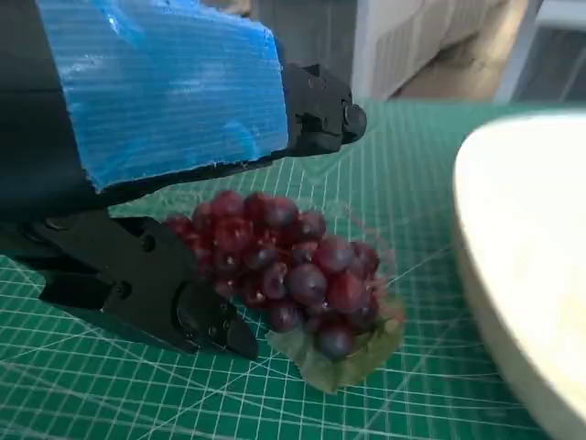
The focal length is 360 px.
> Kindly provide the distance between the surface at (248, 401) and the surface at (332, 341). I need it in centimeters. Round it.
5cm.
> Camera distance of the white plate in centimeters? Round it. If something is missing from the image, reply 'N/A'.
23cm.
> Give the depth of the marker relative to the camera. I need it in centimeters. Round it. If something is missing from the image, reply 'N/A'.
N/A
